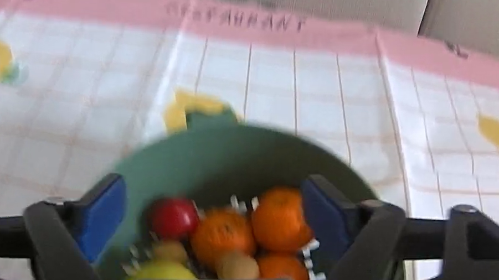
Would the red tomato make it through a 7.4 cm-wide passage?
yes

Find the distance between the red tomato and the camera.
27.3 cm

